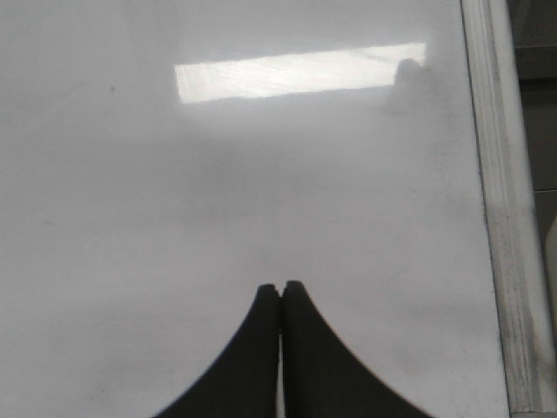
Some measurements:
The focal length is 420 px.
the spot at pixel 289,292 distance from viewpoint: 0.11 m
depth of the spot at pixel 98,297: 0.19 m
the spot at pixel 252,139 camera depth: 0.20 m
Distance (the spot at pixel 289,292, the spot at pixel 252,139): 0.10 m
